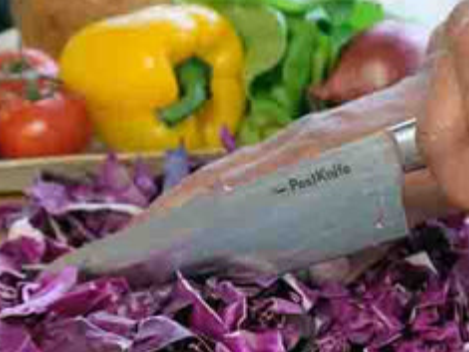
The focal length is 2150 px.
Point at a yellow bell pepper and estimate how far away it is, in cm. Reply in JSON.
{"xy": [158, 79], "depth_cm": 120.3}
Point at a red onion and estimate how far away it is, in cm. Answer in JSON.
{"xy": [374, 63], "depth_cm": 117.0}
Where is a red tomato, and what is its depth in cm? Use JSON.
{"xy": [42, 127], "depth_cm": 117.0}
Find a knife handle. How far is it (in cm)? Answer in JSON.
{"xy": [418, 163], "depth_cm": 93.7}
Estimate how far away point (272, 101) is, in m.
1.211
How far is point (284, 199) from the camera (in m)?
0.961
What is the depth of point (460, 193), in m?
0.931
